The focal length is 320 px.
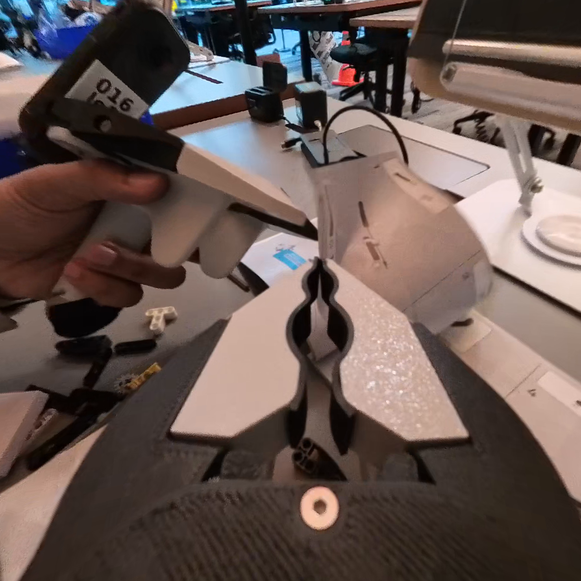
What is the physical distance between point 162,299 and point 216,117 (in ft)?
1.88

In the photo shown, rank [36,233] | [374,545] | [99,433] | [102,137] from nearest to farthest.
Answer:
1. [374,545]
2. [99,433]
3. [102,137]
4. [36,233]

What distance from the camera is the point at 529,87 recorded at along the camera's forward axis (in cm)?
17.7

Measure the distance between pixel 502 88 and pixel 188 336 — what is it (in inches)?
9.44

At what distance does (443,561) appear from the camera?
1.68 inches

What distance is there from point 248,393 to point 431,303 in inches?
4.36

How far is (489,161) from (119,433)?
0.51 metres

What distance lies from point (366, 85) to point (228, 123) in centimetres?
265.6

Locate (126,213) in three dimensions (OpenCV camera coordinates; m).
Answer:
(-0.092, -0.044, 0.190)

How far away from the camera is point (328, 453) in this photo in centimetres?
17.6

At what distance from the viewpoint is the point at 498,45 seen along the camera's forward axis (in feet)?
0.64

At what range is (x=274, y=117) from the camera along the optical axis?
636 millimetres

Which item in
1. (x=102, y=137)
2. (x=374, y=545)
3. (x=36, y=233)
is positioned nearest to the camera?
(x=374, y=545)

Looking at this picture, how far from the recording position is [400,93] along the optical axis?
7.195ft

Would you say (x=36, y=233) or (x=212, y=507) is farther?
(x=36, y=233)

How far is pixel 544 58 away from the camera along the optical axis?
175 millimetres

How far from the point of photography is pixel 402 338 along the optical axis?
8.7 centimetres

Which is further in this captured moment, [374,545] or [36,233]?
[36,233]

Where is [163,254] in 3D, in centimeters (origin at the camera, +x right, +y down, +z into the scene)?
(-6.1, -1.8, 16.4)

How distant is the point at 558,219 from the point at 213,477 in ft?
1.22

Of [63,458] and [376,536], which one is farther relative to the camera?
[63,458]

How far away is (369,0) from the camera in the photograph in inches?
73.94

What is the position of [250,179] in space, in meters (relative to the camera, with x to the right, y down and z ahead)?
(-0.018, -0.052, 0.152)
